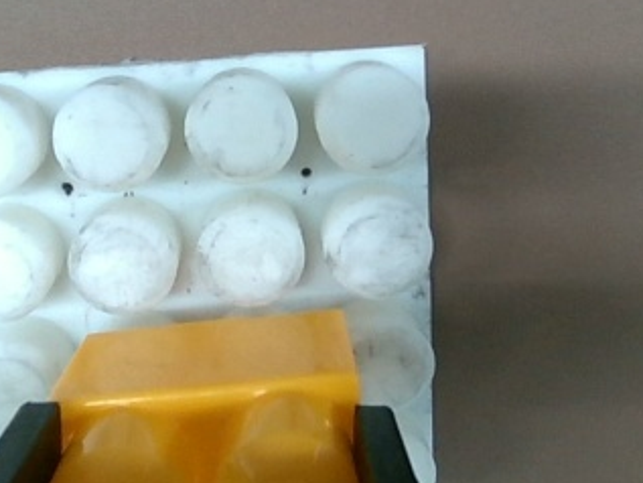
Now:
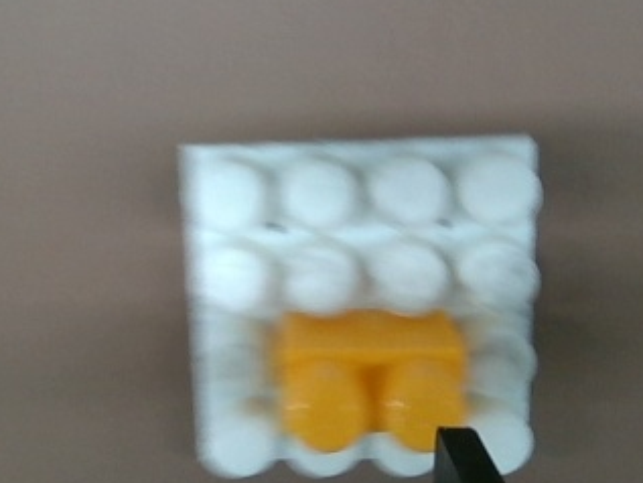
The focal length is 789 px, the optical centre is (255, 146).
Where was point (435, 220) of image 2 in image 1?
[284, 166]
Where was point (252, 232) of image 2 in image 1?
[21, 195]
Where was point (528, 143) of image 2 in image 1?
[414, 53]
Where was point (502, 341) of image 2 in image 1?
[386, 336]
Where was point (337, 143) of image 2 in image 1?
[143, 63]
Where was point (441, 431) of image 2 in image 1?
on the gripper
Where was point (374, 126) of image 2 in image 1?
[197, 39]
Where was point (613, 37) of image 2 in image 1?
out of view
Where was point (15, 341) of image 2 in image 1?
out of view
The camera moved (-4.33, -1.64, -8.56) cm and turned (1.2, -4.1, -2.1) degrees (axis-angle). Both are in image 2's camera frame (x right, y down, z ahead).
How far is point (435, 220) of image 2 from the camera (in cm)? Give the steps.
In image 1: (284, 166)
Lens distortion: small
Without the rotation = (284, 166) rotated by (-1.2, 4.1, 2.1) degrees = (340, 185)
Shift in x = 340 - 435 = -95 px
Pixels from centre = 340 - 255 = 85 px
Depth = (focal length * move right - pixels from centre * move ahead) / shift = (789 * (-4.33) - 85 * (-8.56)) / (-95) = (-3416.37 - (-727.6)) / (-95) = -2688.77 / (-95) = 28.3 cm
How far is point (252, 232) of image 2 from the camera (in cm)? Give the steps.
In image 1: (21, 195)
Lens distortion: small
Without the rotation = (21, 195) rotated by (-1.2, 4.1, 2.1) degrees = (79, 203)
Shift in x = 79 - 252 = -173 px
Pixels from centre = 79 - 255 = -176 px
Depth = (focal length * move right - pixels from centre * move ahead) / shift = (789 * (-4.33) - (-176) * (-8.56)) / (-173) = (-3416.37 - 1506.56) / (-173) = -4922.93 / (-173) = 28.5 cm
